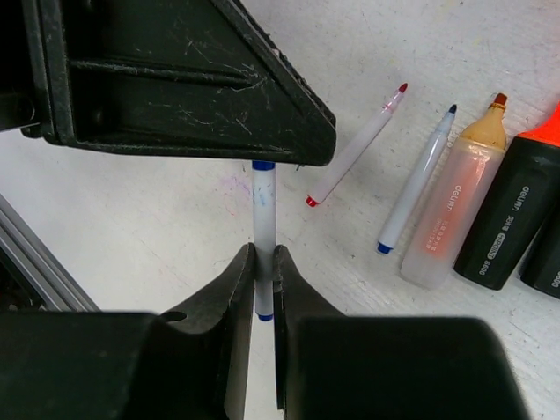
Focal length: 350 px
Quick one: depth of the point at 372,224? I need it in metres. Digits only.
0.207
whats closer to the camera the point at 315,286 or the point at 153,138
point at 153,138
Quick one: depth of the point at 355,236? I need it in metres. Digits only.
0.212
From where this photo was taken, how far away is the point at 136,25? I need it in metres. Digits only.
0.098
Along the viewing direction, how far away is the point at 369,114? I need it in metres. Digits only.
0.204
